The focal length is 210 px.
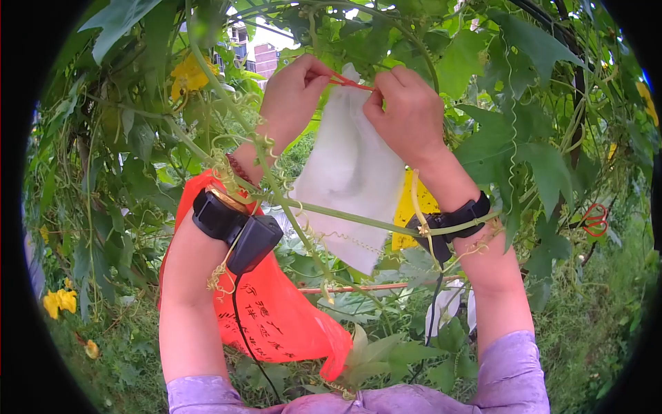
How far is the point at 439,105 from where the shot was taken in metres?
0.186

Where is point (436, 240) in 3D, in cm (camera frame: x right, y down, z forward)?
(10.5, 4.4, 22.8)

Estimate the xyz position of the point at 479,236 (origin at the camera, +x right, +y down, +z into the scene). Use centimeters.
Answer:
(15.1, 3.8, 20.3)

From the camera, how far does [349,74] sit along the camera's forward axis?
220 mm

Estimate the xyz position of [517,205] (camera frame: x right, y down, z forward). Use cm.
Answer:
(19.1, 0.3, 18.0)

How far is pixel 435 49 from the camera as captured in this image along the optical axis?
0.255 meters

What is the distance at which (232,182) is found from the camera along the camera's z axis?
14.0 cm

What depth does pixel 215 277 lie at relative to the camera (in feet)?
0.579

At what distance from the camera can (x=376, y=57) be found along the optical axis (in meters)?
0.243

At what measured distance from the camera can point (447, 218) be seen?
8.84 inches

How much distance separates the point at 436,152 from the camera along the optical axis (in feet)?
0.657

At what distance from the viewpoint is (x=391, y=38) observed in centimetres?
24.0
